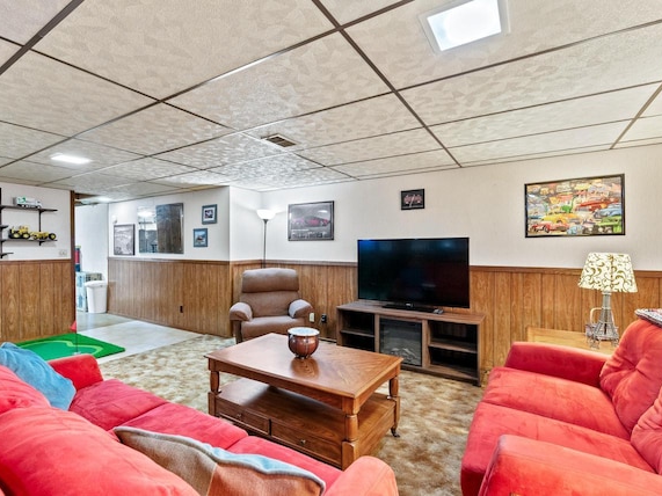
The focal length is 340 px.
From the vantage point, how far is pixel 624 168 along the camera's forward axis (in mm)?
3162

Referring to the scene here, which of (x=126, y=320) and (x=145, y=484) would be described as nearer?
(x=145, y=484)

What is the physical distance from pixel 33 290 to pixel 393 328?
16.0 ft

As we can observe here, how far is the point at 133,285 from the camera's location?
19.8 ft

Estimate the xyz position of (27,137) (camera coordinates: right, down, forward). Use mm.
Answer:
(-2319, -844, 2571)

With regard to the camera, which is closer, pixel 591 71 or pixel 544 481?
pixel 544 481

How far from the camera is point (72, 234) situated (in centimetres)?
505

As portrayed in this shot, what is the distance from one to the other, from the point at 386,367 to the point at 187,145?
2357 mm

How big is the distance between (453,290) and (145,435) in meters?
3.23

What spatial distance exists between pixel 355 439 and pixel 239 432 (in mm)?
662

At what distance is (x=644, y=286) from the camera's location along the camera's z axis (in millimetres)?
3114

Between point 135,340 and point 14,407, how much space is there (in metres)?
4.24

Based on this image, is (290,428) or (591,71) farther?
(290,428)

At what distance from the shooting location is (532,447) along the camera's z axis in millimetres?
1202

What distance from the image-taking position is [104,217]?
6571mm

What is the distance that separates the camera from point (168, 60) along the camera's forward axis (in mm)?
1546

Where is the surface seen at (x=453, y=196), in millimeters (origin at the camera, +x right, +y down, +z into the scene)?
(1375, -579, 3911)

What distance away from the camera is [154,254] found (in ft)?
19.0

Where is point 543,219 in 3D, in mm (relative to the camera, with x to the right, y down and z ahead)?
(2093, -280, 3466)

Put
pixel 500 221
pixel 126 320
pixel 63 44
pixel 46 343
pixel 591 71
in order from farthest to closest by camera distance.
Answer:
1. pixel 126 320
2. pixel 46 343
3. pixel 500 221
4. pixel 591 71
5. pixel 63 44

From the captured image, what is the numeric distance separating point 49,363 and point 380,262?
10.1 feet

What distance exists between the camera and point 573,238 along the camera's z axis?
3.36 m

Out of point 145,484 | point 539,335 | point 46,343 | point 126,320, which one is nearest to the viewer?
point 145,484
